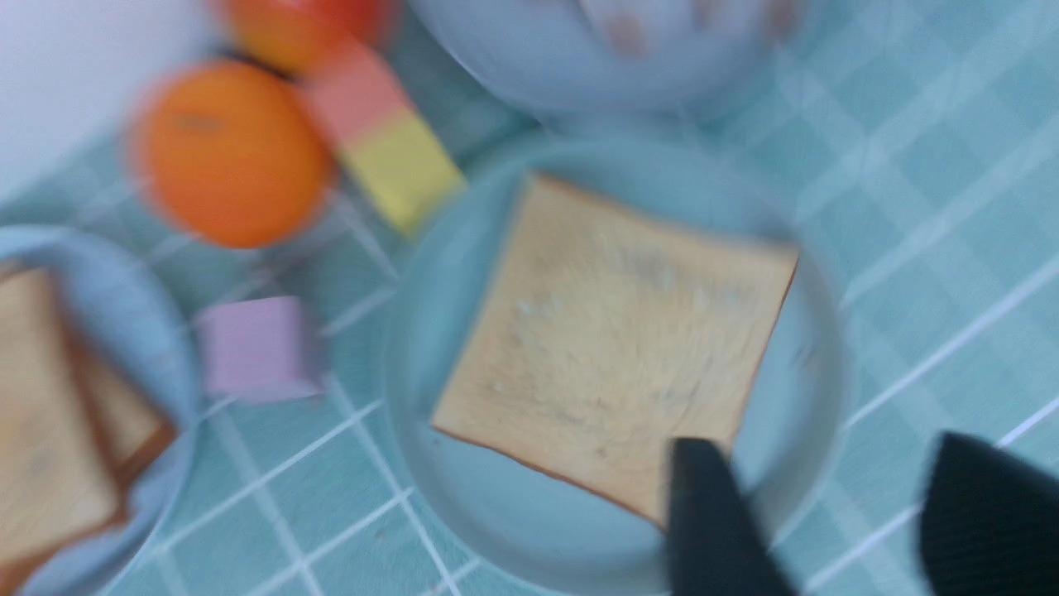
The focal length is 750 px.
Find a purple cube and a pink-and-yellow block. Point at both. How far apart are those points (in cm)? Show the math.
Purple cube: pixel (256, 348), depth ≈ 29.3 cm
Pink-and-yellow block: pixel (385, 136), depth ≈ 30.3 cm
Difference across the image ≈ 9.8 cm
Depth difference = 30.3 - 29.3 = 1.0 cm
Straight-line distance = √(difference across the image² + depth difference²) = √(9.8² + 1.0²) = 9.9 cm
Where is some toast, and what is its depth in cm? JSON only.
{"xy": [612, 348], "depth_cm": 27.4}
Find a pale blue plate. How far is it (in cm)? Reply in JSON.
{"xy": [177, 365], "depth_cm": 32.8}
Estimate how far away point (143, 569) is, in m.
0.315
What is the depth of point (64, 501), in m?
0.292
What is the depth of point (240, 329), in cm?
29.5
